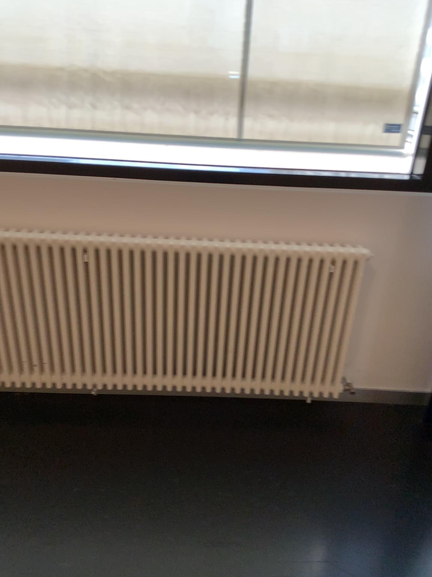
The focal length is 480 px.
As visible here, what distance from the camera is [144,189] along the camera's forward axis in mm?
1945

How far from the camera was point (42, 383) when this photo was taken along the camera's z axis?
2.20 m

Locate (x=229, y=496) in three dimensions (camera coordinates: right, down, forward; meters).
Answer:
(0.06, 0.82, 1.84)

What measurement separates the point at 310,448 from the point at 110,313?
106 centimetres

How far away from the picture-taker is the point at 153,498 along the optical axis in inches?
71.3

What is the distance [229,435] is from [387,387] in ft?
2.87

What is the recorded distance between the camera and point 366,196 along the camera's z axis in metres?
2.02

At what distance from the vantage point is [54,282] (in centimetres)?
200

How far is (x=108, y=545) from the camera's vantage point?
1624 mm

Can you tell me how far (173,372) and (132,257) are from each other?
59cm

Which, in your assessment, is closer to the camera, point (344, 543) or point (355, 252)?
point (344, 543)

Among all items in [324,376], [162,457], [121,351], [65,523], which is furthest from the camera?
[324,376]

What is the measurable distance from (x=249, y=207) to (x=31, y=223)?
0.90 m

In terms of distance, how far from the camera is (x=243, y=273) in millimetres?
2039

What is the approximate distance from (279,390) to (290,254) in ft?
2.34

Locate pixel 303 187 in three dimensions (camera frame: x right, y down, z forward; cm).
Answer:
(37, -39, 197)

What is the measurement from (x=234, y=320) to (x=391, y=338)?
78 centimetres

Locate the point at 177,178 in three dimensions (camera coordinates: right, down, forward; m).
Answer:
(-0.15, -0.42, 1.93)

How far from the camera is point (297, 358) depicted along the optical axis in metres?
2.26

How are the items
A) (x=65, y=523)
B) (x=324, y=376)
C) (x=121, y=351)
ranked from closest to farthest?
(x=65, y=523) < (x=121, y=351) < (x=324, y=376)

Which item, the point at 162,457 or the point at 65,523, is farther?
the point at 162,457

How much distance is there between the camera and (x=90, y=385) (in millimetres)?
2225
